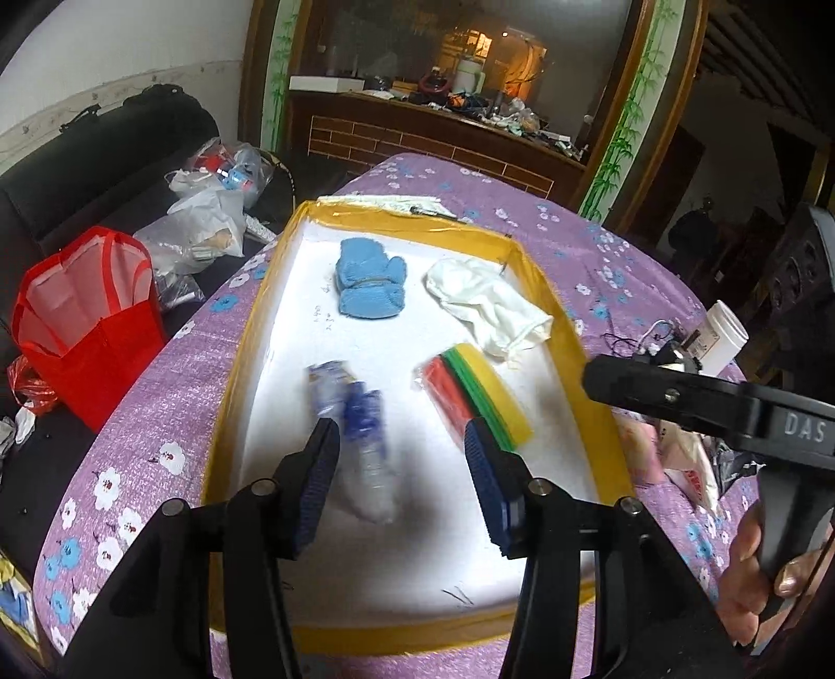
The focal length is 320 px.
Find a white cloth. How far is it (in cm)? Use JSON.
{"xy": [488, 303], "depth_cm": 25.2}
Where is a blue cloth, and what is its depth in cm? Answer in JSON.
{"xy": [371, 287], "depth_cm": 22.8}
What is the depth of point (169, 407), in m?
0.156
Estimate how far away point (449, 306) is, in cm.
26.7
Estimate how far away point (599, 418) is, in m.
0.191
